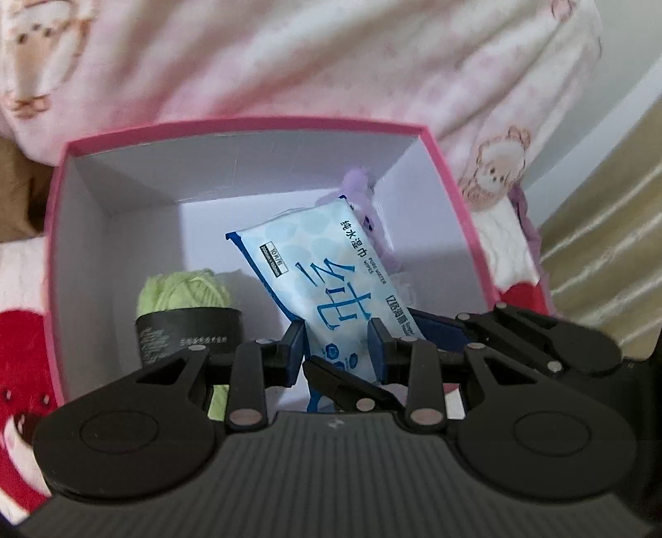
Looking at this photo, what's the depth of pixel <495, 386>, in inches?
3 in
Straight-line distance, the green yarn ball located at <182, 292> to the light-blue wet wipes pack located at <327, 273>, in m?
0.09 m
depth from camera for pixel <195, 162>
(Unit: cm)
20 cm
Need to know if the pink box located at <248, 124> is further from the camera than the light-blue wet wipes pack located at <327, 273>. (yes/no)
Yes
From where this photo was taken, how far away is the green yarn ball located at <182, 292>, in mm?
172 mm
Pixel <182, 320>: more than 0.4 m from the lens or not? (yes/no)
No
